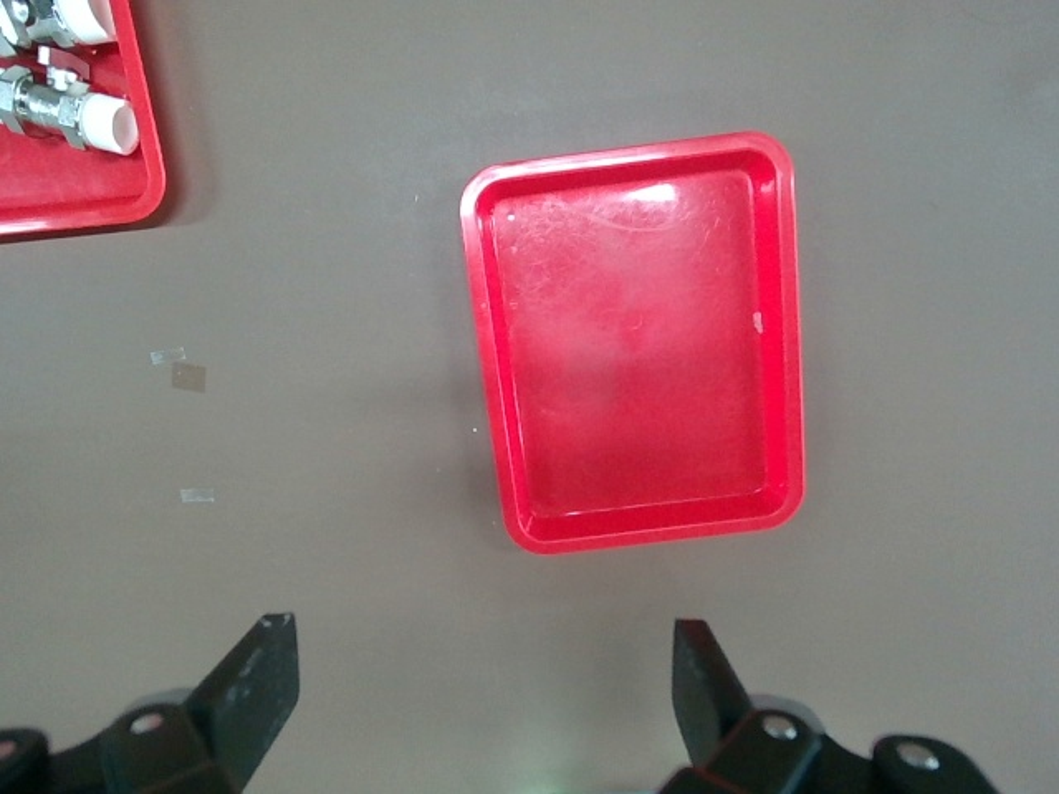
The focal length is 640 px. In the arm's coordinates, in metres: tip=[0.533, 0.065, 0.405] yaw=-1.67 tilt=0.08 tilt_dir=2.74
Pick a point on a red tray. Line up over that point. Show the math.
Red tray: at (634, 272)
Spot straight below the gripper: (526, 380)
Gap right in the picture ≈ 0.092 m
Gap up in the picture ≈ 0.092 m
Picture right, in the arm's axes = (cos(yaw), sin(yaw)) = (cos(-1.67), sin(-1.67)) = (-0.099, -0.995)
Picture up, in the arm's axes = (-sin(yaw), cos(yaw)) = (0.995, -0.099)
Move = gap right × picture right + gap up × picture up = 0.092 × (-0.099, -0.995) + 0.092 × (0.995, -0.099) = (0.082, -0.101) m
Target = tip + move = (0.533, 0.065) + (0.082, -0.101) = (0.615, -0.036) m
Distance to move = √(0.082² + (-0.101)²) = 0.130 m
Lined up before the move (within 0.02 m)? 0.130 ≥ 0.02, so no
